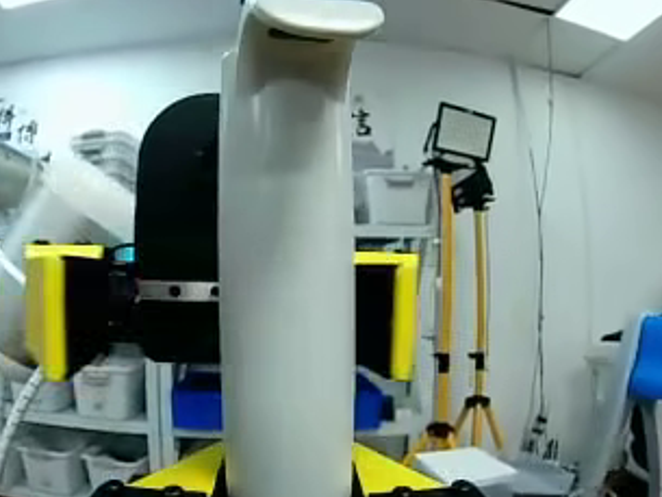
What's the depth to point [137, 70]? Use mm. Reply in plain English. The estimated depth of point [137, 70] from the camera is 2427 millimetres.
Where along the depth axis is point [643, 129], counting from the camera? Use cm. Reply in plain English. The z-distance from the camera to point [643, 129] is 283.4 centimetres.
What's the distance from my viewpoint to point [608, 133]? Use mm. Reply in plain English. The z-distance from the camera to point [608, 133] is 2776 millimetres.
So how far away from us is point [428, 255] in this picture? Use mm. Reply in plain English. From the lens, point [428, 255] is about 2174 millimetres away.
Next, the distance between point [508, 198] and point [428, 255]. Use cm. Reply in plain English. The distance from point [508, 198] to point [428, 255] is 79.0 centimetres.
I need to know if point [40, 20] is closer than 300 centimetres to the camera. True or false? true
